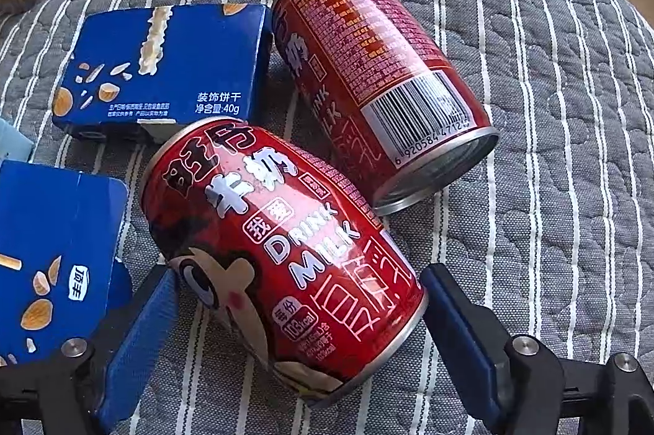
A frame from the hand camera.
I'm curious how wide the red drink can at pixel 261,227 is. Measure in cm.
5.3 centimetres
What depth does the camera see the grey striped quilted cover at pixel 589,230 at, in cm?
13.0 centimetres
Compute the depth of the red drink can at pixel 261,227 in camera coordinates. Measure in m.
0.093 metres
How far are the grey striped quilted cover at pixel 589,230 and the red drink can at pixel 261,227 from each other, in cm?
14.1 centimetres
